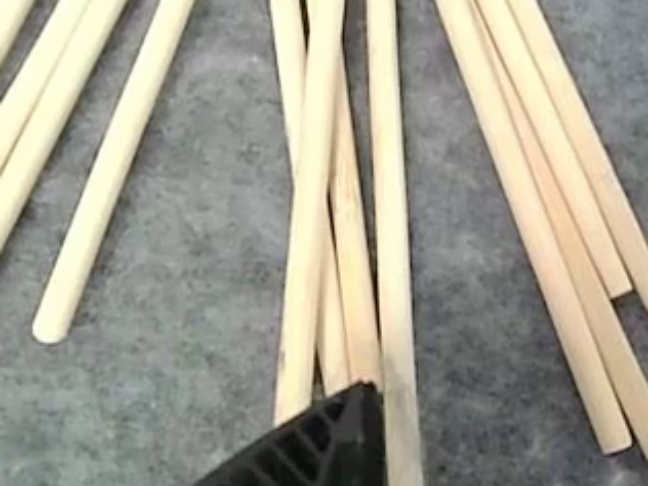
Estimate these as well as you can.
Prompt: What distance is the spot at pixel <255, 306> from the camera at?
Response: 17 centimeters

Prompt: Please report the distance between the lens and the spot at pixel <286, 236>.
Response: 17 centimeters

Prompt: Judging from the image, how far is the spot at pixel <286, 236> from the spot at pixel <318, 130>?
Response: 2 centimeters

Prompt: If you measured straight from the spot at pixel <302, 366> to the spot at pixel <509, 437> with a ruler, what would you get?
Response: 4 centimeters

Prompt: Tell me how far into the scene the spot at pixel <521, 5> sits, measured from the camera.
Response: 18 centimeters

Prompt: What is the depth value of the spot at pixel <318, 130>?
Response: 17 centimeters

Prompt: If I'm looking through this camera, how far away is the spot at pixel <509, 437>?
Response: 16 centimeters

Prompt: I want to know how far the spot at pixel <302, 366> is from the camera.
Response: 16 centimeters

